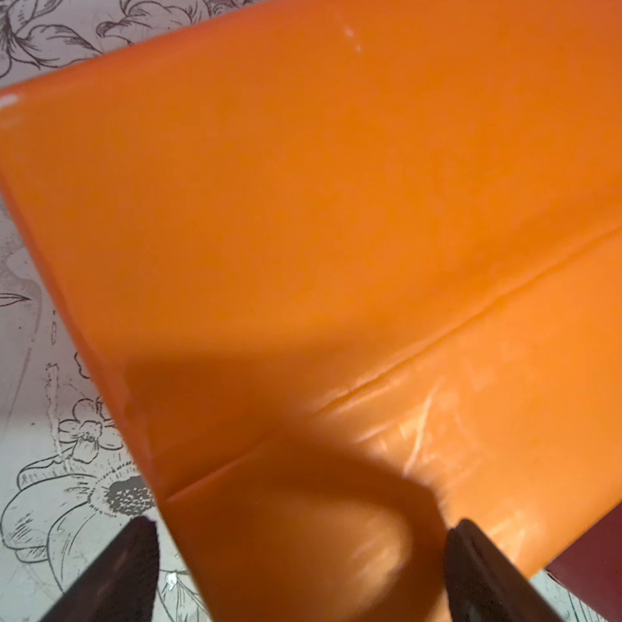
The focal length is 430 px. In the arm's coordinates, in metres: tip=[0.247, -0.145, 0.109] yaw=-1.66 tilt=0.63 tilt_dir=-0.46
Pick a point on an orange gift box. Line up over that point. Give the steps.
Orange gift box: pixel (382, 216)
Spot straight below the gripper: (303, 543)
Offset right in the picture ≈ 0.015 m
Offset up in the picture ≈ 0.068 m
Picture right, in the arm's axes = (cos(yaw), sin(yaw)) = (cos(-1.66), sin(-1.66)) = (-0.089, -0.996)
Picture up, in the arm's axes = (-sin(yaw), cos(yaw)) = (0.996, -0.089)
Move = offset right · picture right + offset up · picture up = 0.015 · (-0.089, -0.996) + 0.068 · (0.996, -0.089) = (0.066, -0.021) m
Target = tip + move = (0.247, -0.145) + (0.066, -0.021) = (0.313, -0.166) m
Distance to move = √(0.066² + (-0.021)²) = 0.069 m
Lined up to begin with (within 0.02 m)? 0.069 ≥ 0.02, so no
